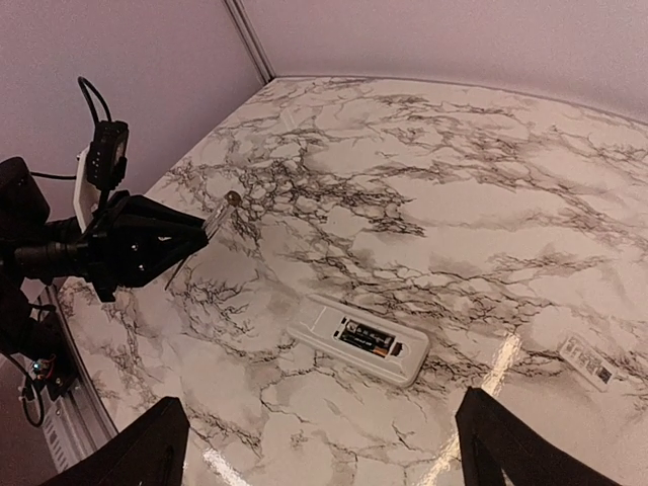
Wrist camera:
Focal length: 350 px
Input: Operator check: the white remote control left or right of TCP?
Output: right
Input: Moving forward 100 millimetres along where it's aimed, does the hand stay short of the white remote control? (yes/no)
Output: yes
